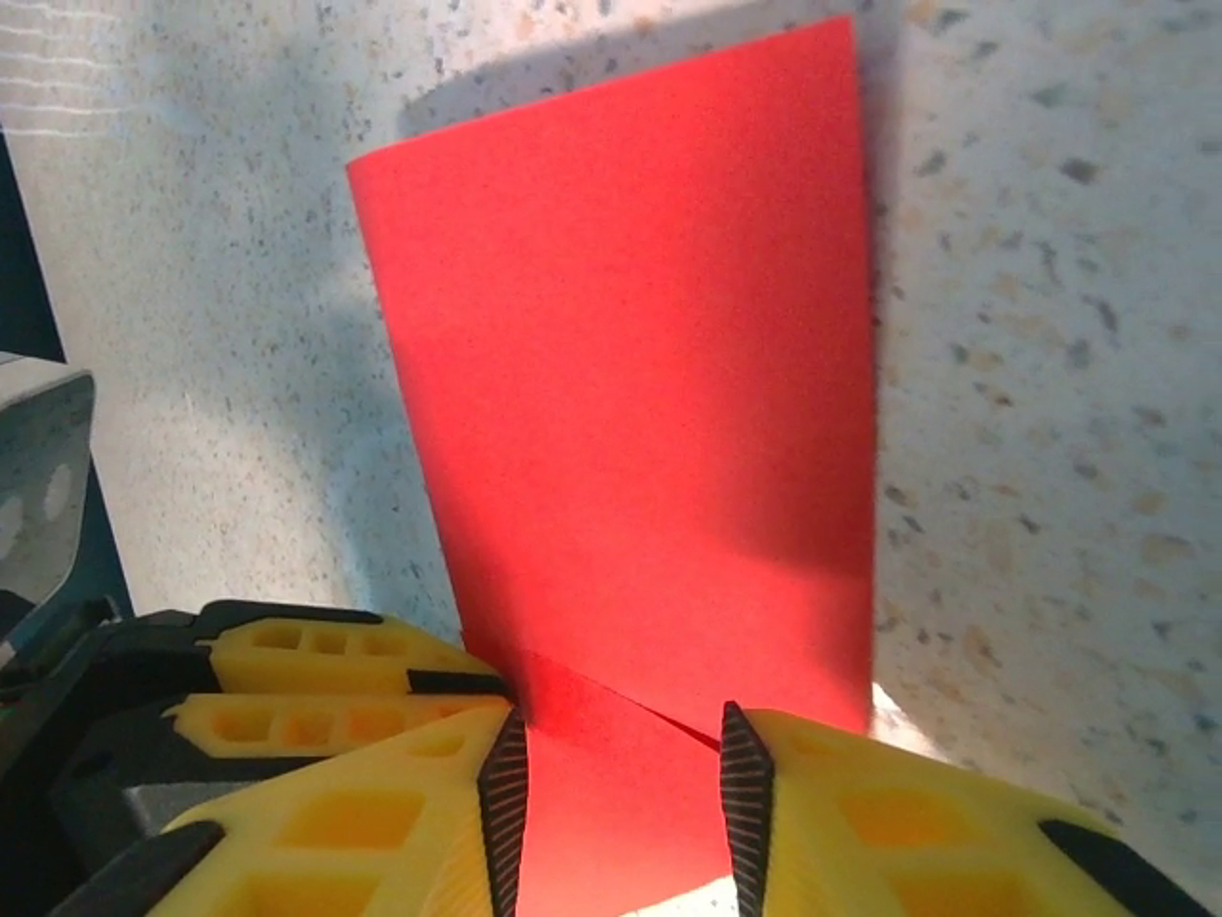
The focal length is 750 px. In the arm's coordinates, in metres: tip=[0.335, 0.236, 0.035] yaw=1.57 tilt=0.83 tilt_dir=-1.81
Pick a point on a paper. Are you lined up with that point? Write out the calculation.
Paper: pixel (629, 384)
Where the gripper would land if it went straight down: (751, 666)
Gap right in the picture ≈ -0.022 m
Gap up in the picture ≈ 0.040 m
Picture right, in the arm's axes = (cos(yaw), sin(yaw)) = (cos(1.57), sin(1.57)) = (0.001, 1.000)
Picture up, in the arm's axes = (-sin(yaw), cos(yaw)) = (-1.000, 0.001)
Move = gap right · picture right + gap up · picture up = -0.022 · (0.001, 1.000) + 0.040 · (-1.000, 0.001) = (-0.040, -0.022) m
Goal = tip + move = (0.335, 0.236) + (-0.040, -0.022) = (0.295, 0.214) m
Length of the move = √((-0.040)² + (-0.022)²) = 0.046 m
Lined up (within 0.02 m)? 0.046 ≥ 0.02, so no
